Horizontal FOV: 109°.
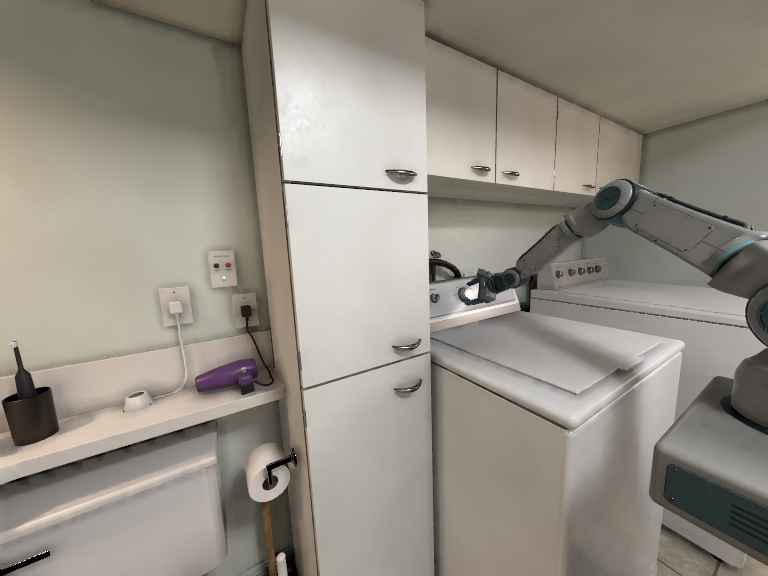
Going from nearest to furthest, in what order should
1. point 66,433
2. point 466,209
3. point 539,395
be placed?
point 539,395, point 66,433, point 466,209

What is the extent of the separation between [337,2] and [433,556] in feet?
5.235

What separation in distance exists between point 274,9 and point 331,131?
0.744 feet

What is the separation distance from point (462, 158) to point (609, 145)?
113.5 centimetres

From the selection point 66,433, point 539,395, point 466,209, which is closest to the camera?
point 539,395

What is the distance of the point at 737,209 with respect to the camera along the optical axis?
1426 millimetres

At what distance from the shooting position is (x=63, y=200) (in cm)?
68.0

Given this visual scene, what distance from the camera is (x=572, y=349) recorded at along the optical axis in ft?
2.658

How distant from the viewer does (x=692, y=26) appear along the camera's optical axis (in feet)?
2.733

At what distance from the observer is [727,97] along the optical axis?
1.279 m

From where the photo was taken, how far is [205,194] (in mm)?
828

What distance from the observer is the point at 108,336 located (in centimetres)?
74.8

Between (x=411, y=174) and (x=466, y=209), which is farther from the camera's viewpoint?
(x=466, y=209)

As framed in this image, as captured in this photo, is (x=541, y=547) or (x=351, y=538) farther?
(x=351, y=538)

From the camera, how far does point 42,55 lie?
0.639m

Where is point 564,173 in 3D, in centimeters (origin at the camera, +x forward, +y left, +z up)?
(128.0, -84.1, 53.4)

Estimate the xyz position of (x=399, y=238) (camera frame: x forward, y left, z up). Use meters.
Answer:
(0.735, -0.041, 0.132)

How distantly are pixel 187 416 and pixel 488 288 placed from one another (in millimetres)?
1000

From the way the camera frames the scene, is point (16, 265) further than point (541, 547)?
Yes

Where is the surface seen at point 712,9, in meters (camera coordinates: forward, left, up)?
(0.773, -0.924, 0.784)

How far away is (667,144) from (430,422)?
2.115 meters

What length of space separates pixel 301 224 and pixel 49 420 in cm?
74.4

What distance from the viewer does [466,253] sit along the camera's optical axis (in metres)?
1.432
